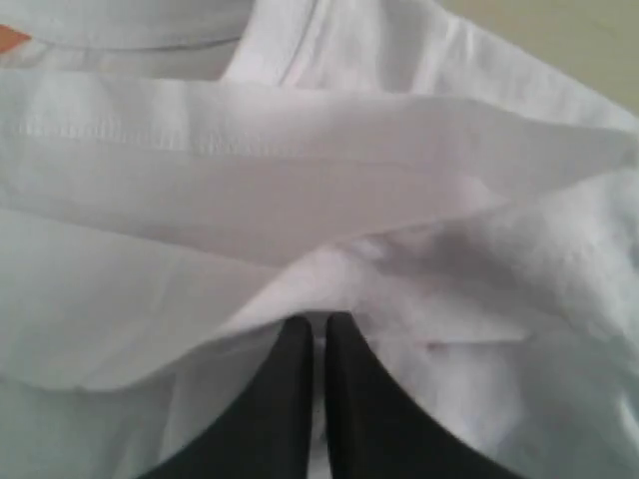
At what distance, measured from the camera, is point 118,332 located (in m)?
0.137

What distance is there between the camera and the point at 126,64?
0.521ft

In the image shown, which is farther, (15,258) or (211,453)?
(15,258)

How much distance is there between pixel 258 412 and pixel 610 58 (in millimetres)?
129

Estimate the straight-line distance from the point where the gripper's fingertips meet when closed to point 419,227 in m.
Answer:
0.041

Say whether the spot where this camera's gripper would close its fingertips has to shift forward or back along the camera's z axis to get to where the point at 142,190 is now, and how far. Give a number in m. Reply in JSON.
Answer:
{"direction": "forward", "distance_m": 0.025}

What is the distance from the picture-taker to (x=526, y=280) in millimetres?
118

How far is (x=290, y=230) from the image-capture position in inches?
5.33

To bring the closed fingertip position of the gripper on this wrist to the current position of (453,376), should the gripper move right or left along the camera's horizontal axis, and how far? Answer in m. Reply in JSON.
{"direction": "right", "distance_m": 0.031}

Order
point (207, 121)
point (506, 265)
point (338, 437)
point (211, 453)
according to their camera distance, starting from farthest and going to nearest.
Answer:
point (207, 121) > point (506, 265) > point (338, 437) > point (211, 453)

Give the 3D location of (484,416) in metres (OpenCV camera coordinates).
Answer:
(0.039, 0.046, 0.117)

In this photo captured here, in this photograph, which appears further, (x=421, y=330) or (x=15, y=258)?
(x=15, y=258)

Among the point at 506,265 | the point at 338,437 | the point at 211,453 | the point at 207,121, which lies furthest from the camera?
the point at 207,121

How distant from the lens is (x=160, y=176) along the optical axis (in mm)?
145

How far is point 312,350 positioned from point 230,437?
1.39 inches

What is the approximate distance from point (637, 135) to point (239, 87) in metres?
0.105

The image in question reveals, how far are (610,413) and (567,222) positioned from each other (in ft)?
0.143

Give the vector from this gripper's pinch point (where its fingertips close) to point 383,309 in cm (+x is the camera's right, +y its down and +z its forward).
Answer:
(1.5, -1.1, 0.3)

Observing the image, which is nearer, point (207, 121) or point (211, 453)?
point (211, 453)

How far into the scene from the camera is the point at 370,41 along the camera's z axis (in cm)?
14.2

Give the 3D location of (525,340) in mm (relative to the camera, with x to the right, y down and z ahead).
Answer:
(51, 29, 120)

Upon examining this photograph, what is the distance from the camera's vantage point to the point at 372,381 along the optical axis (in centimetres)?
8.5

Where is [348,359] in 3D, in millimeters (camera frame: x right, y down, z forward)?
(6, 26, 93)

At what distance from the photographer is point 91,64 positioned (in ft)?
0.521

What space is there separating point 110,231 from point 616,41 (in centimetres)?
15.2

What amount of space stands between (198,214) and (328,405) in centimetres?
6.7

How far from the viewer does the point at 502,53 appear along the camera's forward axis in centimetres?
13.5
